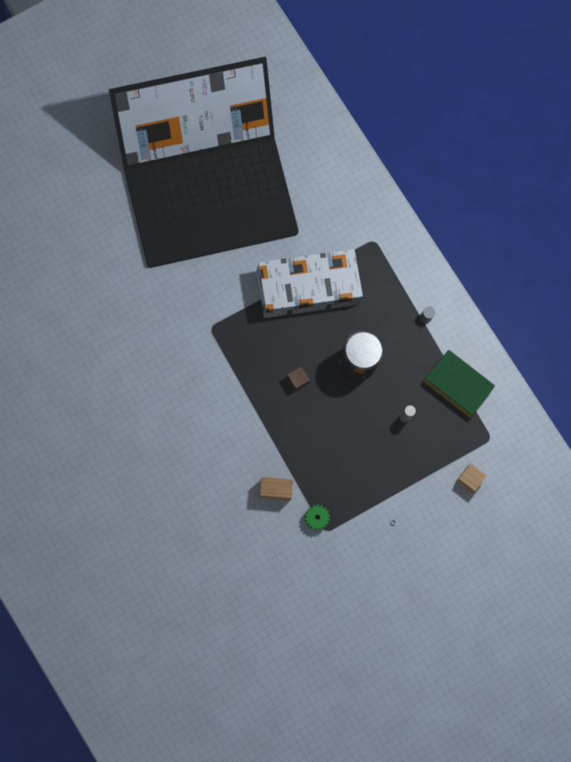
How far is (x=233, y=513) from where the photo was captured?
294.2cm

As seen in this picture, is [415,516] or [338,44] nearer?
[415,516]

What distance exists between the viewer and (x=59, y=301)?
9.835ft

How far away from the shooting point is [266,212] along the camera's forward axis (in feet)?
10.002

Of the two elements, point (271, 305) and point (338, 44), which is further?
point (338, 44)

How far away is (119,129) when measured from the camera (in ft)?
9.767

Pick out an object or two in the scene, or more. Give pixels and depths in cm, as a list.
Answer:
- block (471, 478): 294.7 cm
- laptop (203, 162): 305.8 cm

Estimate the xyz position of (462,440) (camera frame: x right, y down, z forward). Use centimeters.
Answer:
(33.7, 11.2, 299.8)

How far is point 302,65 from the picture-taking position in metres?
3.126

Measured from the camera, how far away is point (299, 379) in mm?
2967

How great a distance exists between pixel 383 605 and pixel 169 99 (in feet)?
3.360

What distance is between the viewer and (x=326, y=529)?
2947mm

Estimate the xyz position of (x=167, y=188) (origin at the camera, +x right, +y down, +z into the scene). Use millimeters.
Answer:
(-227, -371, 3044)

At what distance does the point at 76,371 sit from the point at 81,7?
73.5 cm

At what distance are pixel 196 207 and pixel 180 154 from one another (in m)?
0.109

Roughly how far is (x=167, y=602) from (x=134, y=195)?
0.779 meters

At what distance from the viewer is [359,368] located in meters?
2.901

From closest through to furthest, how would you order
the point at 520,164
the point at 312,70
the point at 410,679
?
the point at 410,679 → the point at 312,70 → the point at 520,164
